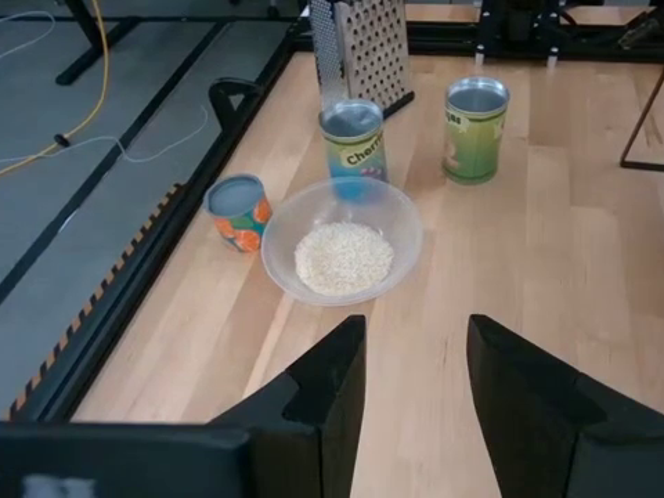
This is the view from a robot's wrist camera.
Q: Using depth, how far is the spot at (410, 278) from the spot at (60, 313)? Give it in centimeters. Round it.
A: 157 centimeters
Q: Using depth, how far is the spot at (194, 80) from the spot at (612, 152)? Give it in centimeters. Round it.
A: 240 centimeters
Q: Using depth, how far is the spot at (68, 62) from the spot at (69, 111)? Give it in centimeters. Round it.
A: 57 centimeters
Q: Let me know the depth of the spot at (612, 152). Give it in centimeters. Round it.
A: 51 centimeters
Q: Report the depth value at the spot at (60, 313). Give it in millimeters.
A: 1629 millimeters
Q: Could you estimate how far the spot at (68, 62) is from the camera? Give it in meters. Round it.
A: 2.84 meters
